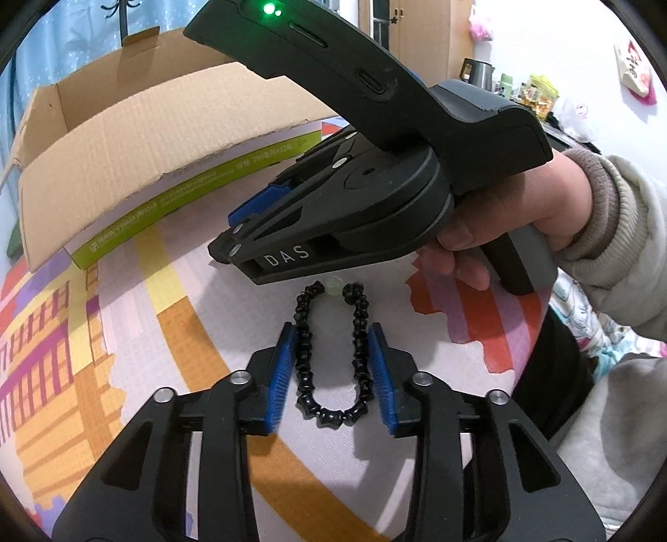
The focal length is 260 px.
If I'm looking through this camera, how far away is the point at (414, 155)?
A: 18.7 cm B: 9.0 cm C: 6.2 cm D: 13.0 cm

C: 6.2 cm

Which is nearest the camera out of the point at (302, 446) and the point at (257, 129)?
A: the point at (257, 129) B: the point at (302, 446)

B: the point at (302, 446)

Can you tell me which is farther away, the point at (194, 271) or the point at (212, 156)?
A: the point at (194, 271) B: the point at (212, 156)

B: the point at (212, 156)

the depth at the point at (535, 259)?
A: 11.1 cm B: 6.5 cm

A: 11.1 cm

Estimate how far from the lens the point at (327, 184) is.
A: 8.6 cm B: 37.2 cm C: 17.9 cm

A: 8.6 cm

